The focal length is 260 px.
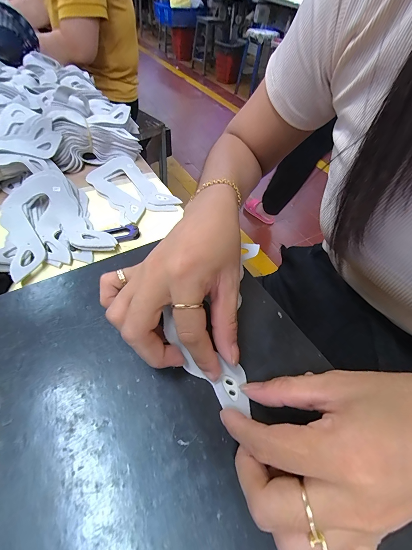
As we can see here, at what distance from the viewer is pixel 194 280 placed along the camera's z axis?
162 millimetres

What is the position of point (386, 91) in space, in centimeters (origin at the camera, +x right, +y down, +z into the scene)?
(12.5, -12.7, 18.0)

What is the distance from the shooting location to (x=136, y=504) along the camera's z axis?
0.143 m

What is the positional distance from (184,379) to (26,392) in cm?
10.4

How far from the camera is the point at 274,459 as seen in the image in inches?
4.94

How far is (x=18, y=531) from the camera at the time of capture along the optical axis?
0.133 m

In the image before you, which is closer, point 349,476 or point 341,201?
point 349,476

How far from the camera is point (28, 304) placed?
21.1cm

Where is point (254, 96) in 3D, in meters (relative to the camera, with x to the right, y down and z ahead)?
(0.058, -0.213, 0.310)

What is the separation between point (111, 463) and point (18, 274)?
185 mm

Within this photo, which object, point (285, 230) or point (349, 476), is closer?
point (349, 476)

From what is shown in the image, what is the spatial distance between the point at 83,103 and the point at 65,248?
0.270 metres

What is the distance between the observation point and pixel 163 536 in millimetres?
136

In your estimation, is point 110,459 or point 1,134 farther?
point 1,134

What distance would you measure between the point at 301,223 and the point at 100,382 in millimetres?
1511

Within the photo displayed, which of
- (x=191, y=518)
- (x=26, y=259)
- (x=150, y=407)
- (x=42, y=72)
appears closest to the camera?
(x=191, y=518)

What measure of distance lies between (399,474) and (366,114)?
8.85 inches

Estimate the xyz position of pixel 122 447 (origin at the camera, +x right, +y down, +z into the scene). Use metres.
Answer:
(-0.051, 0.105, 0.159)

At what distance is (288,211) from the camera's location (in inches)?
60.37

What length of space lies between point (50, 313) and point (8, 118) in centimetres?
31.0

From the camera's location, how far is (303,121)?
27.3cm

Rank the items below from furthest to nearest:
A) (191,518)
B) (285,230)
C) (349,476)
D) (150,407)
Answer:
(285,230) > (150,407) > (191,518) > (349,476)

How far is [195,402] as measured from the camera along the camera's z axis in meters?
0.178
